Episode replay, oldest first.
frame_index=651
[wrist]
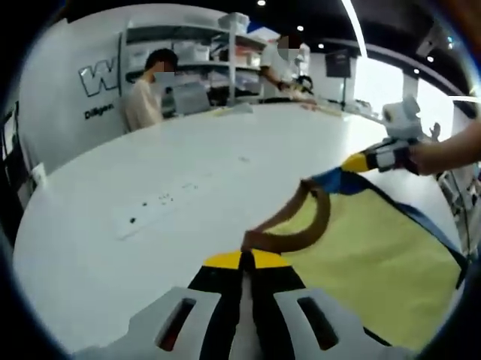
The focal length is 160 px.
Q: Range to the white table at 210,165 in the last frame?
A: About 30.8 cm
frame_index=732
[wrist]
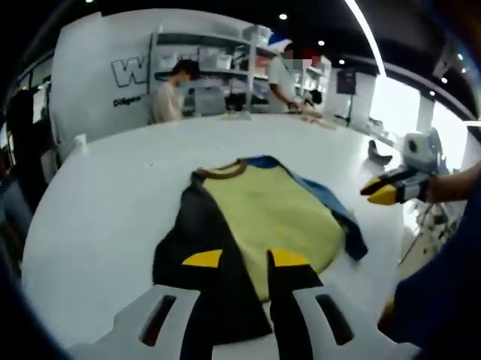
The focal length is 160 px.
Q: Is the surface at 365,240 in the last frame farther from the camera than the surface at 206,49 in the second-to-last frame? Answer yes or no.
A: No
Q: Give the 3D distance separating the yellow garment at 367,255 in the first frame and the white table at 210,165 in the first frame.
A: About 29.9 cm
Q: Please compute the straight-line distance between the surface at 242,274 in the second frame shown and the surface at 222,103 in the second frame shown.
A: About 236.5 cm
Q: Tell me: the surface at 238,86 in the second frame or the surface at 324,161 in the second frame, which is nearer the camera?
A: The surface at 324,161 in the second frame
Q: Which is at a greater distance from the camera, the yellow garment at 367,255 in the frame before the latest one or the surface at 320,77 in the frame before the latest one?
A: The surface at 320,77 in the frame before the latest one
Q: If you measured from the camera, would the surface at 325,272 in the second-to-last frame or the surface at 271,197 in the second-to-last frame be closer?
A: The surface at 325,272 in the second-to-last frame
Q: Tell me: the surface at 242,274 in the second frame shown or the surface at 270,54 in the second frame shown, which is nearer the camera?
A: The surface at 242,274 in the second frame shown
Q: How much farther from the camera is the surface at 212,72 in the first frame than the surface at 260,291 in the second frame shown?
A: 209.6 cm
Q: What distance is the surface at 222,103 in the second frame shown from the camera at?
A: About 214.5 cm
